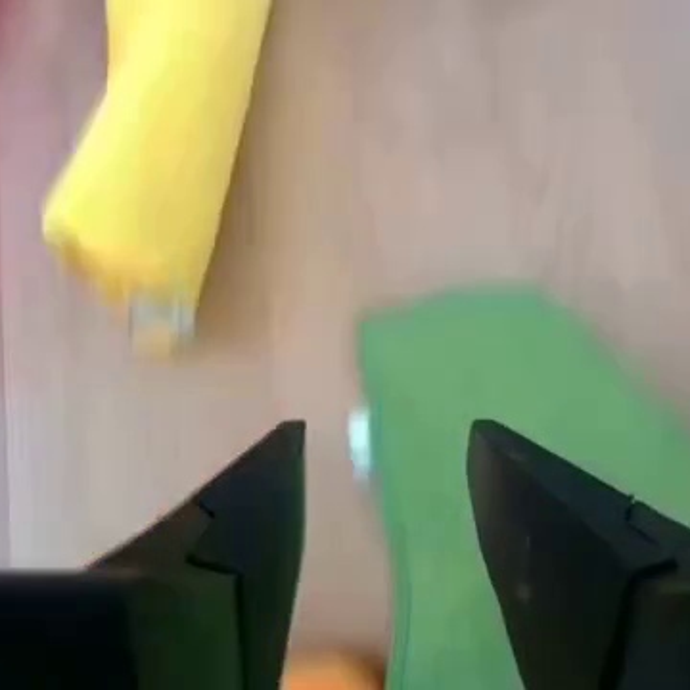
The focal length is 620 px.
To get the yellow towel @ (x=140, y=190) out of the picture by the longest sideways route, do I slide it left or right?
right
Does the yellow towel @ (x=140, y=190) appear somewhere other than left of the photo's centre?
no
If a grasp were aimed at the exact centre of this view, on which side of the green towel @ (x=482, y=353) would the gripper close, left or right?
left
